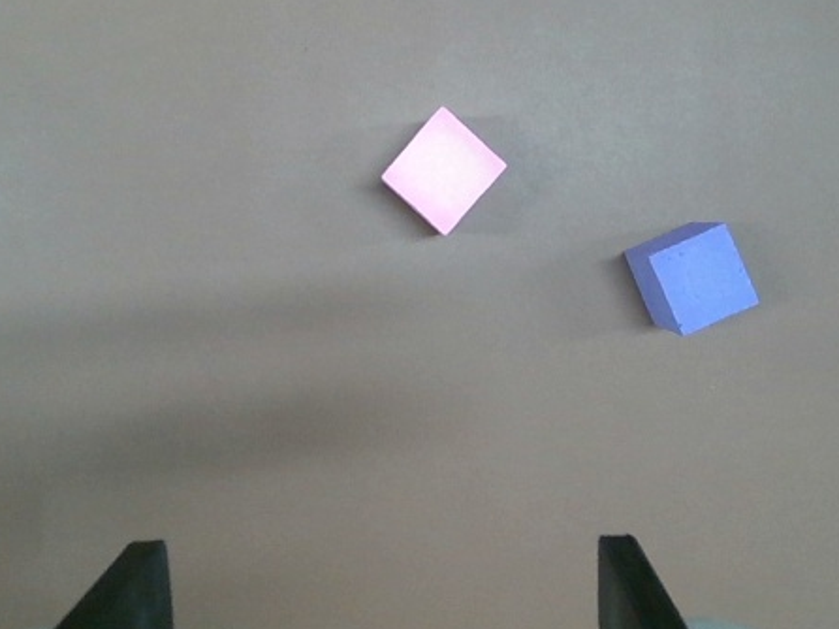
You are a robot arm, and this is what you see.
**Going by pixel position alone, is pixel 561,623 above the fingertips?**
no

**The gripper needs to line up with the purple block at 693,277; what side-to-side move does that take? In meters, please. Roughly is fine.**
0.19 to the right

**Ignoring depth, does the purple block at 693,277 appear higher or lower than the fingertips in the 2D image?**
higher

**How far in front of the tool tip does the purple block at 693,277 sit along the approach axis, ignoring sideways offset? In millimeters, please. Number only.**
334

